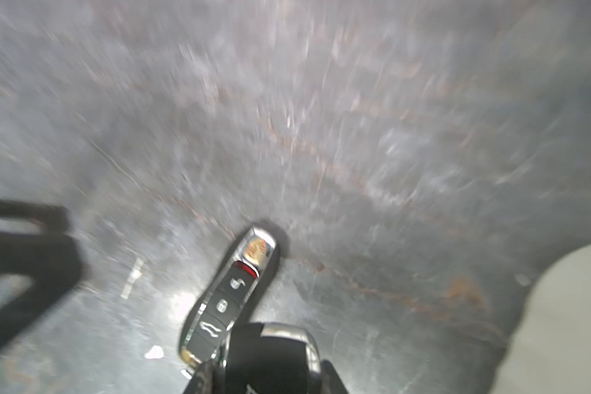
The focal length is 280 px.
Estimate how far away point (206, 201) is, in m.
0.166
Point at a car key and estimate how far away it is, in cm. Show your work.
Location: (224, 306)
Opposite edges: (208, 287), (250, 313)
Span in the image = sqrt((250 - 208)**2 + (313 - 287)**2) = 49 px
Real span ~ 2.5 cm
Depth = focal length * real span / span in the image = 280 * 2.5 / 49 = 14.3 cm
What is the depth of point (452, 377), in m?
0.133
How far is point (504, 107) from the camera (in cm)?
13.6
